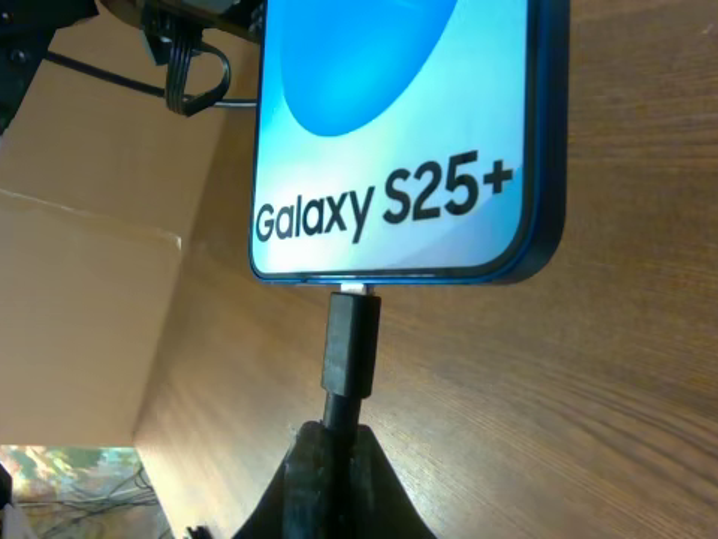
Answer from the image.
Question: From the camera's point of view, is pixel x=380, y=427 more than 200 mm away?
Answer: Yep.

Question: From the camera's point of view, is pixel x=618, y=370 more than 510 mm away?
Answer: Nope.

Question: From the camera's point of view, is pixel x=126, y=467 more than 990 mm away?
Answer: Yep.

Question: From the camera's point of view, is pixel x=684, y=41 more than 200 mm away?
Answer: Yep.

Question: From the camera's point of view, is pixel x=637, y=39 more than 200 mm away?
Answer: Yep.

